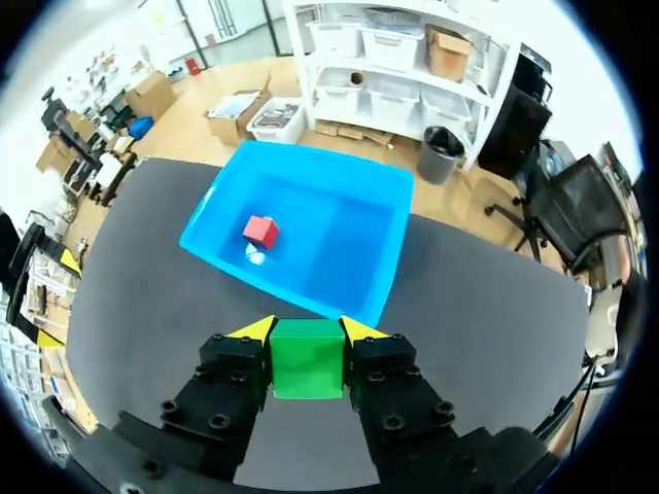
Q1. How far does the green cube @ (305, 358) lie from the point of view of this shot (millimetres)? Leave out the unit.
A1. 86

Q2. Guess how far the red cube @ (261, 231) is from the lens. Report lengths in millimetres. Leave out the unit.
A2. 250

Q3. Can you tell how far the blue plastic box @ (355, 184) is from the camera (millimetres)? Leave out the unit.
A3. 264

